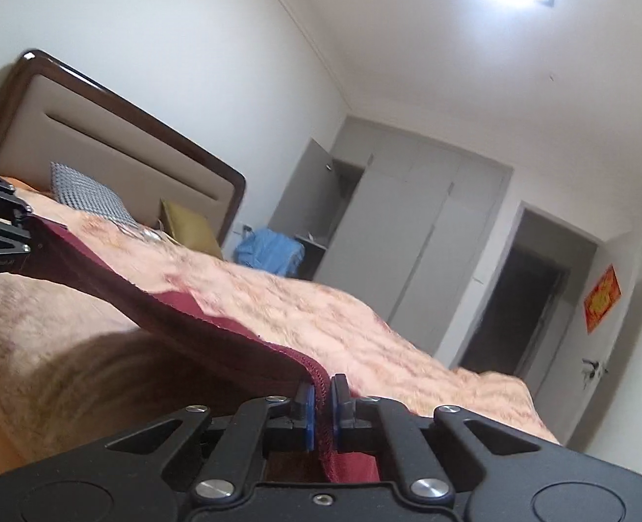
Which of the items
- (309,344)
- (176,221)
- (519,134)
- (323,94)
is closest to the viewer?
(309,344)

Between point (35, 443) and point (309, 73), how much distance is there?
331.7 centimetres

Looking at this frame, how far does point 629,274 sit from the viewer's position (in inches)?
72.53

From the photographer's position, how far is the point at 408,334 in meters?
3.067

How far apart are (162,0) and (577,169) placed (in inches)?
135.76

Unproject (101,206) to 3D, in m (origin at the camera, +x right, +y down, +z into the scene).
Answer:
(-0.876, -0.236, 1.273)

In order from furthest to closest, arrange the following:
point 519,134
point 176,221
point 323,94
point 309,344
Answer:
point 323,94, point 519,134, point 176,221, point 309,344

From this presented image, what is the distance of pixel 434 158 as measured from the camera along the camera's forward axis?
330.2cm

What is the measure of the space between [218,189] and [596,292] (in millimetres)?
2959

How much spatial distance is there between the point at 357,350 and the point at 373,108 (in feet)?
10.345

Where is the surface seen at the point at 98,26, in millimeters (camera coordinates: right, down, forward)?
(-1178, -1291, 1392)

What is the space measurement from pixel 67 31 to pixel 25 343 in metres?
1.870

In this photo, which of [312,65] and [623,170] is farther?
[312,65]

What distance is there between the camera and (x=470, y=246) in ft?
9.937

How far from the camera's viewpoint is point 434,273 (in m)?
3.101

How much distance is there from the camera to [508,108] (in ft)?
8.418

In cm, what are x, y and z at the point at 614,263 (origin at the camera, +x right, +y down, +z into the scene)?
(225.0, -3.9, 216.2)

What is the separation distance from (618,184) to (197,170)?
11.071ft

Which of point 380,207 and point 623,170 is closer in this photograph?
point 623,170

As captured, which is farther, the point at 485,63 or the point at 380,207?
the point at 380,207

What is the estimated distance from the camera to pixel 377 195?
3.446 m

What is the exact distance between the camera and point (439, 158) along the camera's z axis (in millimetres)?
3283

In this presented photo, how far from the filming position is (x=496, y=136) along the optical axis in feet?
10.003
